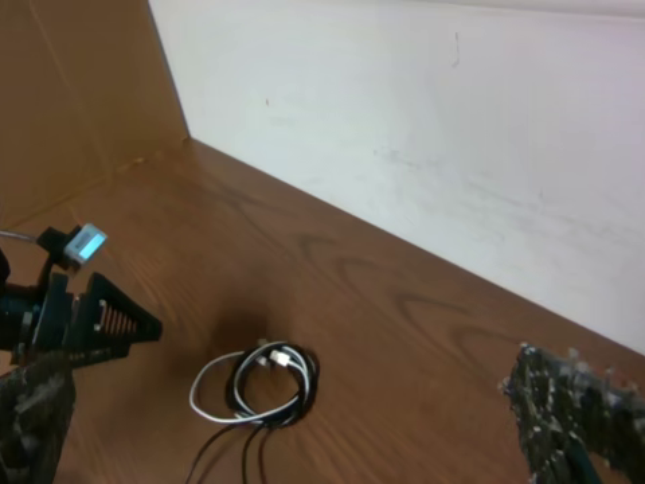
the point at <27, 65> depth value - 30.5 inches
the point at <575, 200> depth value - 19.4 inches
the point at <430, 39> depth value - 20.0 inches
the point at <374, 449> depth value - 18.8 inches
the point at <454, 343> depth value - 22.5 inches
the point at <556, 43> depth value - 16.7 inches
